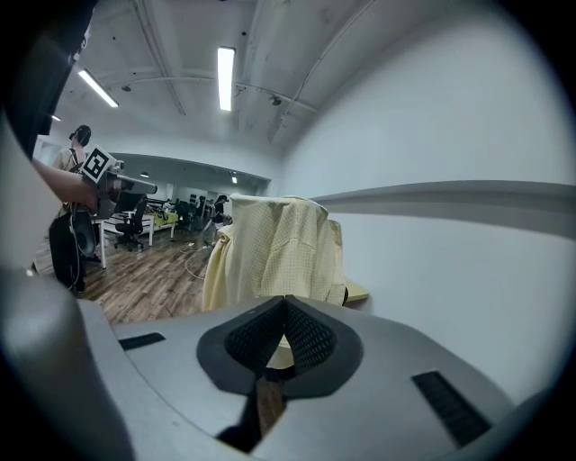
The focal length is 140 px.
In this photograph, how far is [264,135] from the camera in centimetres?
303.7

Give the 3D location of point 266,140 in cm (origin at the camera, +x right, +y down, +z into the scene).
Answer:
(-50.2, -231.2, 308.6)

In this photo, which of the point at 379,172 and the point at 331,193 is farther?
the point at 331,193

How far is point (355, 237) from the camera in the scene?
3.555ft

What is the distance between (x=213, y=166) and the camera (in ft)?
9.269

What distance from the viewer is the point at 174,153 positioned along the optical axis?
7.747ft

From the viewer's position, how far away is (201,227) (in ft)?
16.853

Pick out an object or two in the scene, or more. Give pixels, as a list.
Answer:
- garment (270,252)

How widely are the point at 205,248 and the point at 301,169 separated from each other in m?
3.283

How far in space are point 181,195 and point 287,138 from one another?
4.669m

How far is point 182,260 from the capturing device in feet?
8.011

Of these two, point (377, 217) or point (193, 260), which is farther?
point (193, 260)

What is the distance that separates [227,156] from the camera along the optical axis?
2856mm

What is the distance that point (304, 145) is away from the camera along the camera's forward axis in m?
2.078

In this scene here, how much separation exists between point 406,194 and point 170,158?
4.120 metres

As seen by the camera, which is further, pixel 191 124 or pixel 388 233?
pixel 191 124

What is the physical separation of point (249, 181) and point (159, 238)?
3.866 metres

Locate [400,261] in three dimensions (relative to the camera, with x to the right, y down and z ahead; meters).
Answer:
(0.698, 0.190, 0.676)
